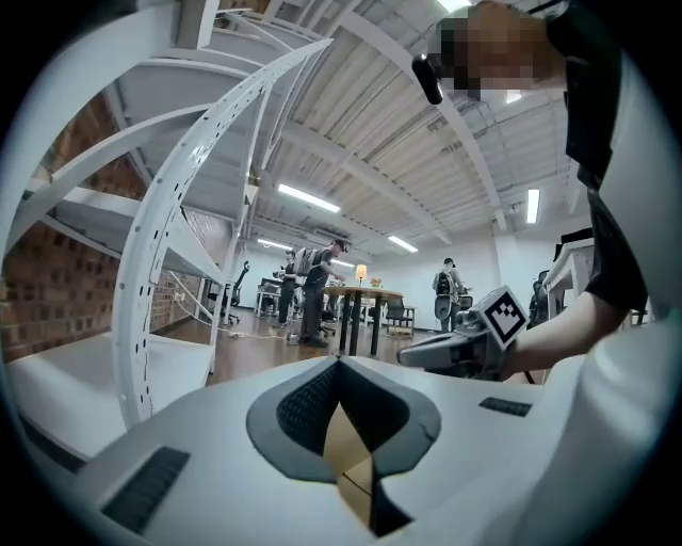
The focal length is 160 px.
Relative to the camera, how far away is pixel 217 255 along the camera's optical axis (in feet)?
10.129

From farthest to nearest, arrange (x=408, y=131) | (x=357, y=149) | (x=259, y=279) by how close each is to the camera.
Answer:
(x=259, y=279) → (x=357, y=149) → (x=408, y=131)

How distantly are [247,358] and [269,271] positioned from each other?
428.2 cm

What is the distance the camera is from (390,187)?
280.6cm

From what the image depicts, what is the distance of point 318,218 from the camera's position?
3.905 meters

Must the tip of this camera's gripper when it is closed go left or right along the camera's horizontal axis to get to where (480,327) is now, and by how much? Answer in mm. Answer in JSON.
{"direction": "right", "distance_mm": 187}

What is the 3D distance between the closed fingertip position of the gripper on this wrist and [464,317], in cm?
23.4

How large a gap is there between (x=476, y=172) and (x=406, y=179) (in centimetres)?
134.2

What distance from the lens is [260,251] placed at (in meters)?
4.924

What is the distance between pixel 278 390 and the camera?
60 millimetres

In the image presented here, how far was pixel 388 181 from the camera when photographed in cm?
278.4

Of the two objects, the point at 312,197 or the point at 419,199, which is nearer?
the point at 312,197

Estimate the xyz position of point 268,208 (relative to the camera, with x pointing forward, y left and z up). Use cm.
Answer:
(394.9, 198.3, 167.3)

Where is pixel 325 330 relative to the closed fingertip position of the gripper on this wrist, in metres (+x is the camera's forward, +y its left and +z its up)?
(2.864, 0.324, -1.084)

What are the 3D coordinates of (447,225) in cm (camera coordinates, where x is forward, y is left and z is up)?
(395.0, -292.3, 126.2)

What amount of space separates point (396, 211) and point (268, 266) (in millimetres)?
4213

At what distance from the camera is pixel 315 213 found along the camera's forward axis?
3831mm

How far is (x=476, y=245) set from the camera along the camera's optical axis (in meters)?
3.689

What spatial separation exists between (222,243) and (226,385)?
4.374 m

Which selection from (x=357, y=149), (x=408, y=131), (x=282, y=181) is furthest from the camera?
(x=282, y=181)

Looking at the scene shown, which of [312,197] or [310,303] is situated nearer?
[310,303]

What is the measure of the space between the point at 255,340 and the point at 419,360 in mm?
2075

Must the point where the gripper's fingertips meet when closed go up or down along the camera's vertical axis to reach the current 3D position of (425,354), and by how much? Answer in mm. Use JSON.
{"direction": "down", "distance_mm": 66}

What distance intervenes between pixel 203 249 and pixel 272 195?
11.634 feet

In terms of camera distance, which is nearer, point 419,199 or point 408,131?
point 408,131

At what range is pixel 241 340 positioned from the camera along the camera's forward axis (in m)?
1.617

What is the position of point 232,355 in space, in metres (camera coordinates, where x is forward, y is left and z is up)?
(1.139, 0.938, -0.731)
